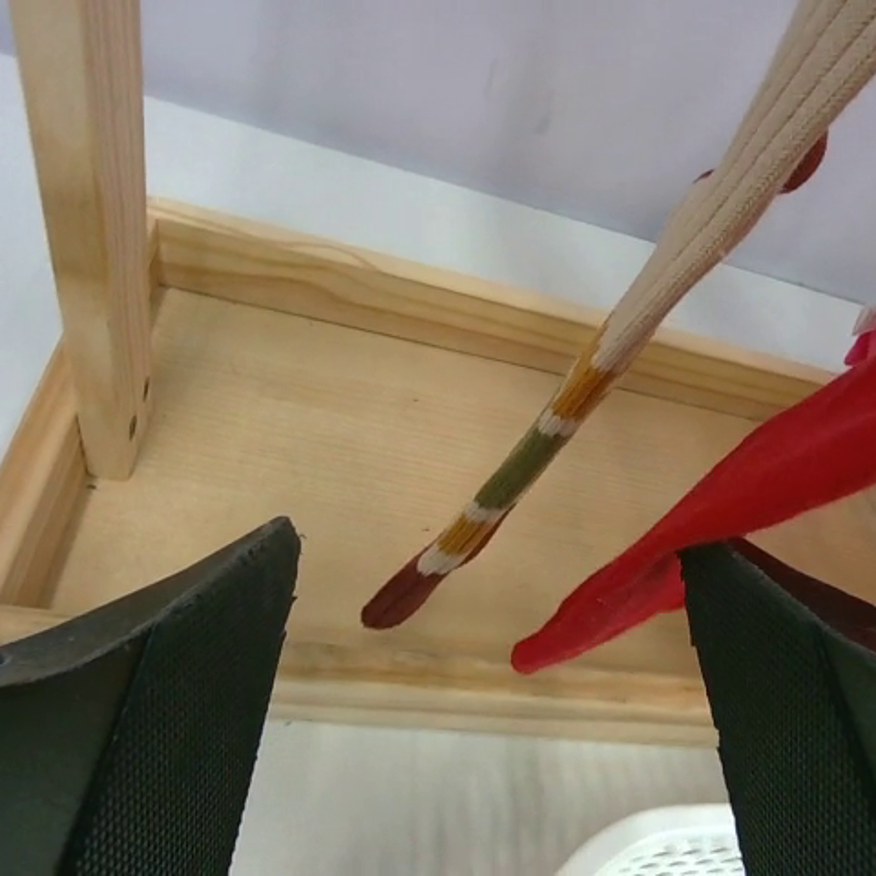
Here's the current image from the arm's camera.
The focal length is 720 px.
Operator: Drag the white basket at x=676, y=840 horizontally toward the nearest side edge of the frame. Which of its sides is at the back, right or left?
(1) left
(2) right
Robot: (1) left
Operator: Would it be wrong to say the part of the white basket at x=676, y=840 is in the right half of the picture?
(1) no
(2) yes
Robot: (1) no
